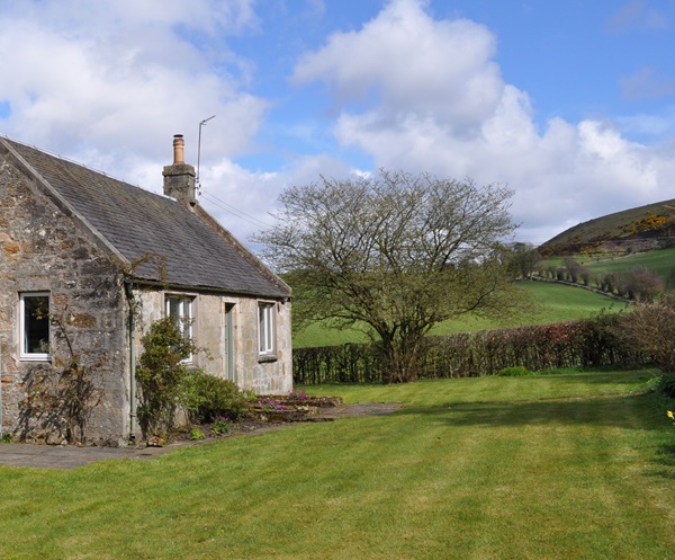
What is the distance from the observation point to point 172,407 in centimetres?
1431

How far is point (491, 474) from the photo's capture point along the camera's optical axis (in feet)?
29.4

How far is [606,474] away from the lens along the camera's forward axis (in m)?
8.54

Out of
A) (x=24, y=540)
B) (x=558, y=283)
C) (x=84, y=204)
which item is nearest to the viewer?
(x=24, y=540)

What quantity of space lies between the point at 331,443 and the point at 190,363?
481 cm

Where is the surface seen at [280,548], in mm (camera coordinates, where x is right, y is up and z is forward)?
(-528, -2486, 6629)

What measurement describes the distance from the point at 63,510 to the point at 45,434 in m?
5.56

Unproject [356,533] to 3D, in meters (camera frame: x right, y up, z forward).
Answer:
(0.18, -2.45, 6.91)

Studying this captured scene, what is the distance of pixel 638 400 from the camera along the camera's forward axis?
15570 mm

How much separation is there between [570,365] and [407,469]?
2140 cm

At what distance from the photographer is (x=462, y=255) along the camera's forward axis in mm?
27750

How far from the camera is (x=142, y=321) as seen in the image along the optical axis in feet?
44.1

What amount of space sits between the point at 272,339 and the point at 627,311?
1553cm

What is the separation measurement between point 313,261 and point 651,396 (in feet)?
47.1

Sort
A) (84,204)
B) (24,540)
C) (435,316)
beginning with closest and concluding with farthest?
(24,540)
(84,204)
(435,316)

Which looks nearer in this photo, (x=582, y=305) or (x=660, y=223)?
(x=660, y=223)

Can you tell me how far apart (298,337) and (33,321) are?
26033mm

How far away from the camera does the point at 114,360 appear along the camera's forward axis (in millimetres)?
12945

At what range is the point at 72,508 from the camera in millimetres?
8430

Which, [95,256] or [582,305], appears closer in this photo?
[95,256]

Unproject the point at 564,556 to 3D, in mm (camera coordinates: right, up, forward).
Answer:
(1916, -2330, 6035)

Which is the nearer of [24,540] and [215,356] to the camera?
[24,540]

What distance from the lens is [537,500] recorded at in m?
7.64
